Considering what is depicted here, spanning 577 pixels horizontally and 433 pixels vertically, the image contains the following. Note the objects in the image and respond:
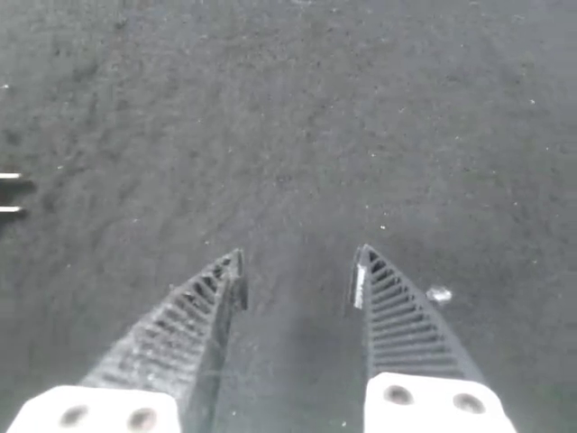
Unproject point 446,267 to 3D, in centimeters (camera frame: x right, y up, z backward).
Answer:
(6.1, -2.1, -15.4)

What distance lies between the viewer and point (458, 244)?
156 millimetres

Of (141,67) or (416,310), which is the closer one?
(416,310)

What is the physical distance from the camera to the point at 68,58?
7.11 inches

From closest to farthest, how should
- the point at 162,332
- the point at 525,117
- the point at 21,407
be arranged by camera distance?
the point at 162,332 < the point at 21,407 < the point at 525,117

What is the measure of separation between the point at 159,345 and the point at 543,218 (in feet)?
0.478

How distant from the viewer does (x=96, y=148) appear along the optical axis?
0.558ft

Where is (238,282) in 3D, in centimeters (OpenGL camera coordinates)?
(-1.3, -2.1, -12.0)

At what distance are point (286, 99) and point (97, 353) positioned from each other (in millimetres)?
123

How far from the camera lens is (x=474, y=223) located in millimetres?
158

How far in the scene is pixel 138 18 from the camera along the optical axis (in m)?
0.184

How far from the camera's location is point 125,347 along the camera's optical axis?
0.294ft

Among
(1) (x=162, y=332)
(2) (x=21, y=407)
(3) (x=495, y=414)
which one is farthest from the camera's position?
(2) (x=21, y=407)

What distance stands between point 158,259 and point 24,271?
52mm

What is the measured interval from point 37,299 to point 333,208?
0.118 m

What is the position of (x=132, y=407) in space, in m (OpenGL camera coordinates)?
(-0.027, -0.035, -0.074)

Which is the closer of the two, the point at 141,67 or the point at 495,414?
the point at 495,414

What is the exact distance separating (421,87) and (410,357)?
0.121 meters

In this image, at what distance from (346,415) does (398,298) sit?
0.060 metres

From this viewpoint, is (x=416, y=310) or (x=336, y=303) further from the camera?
(x=336, y=303)

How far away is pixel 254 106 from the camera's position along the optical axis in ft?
0.565

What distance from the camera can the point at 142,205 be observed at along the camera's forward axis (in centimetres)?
16.3

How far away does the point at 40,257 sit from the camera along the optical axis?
160 mm
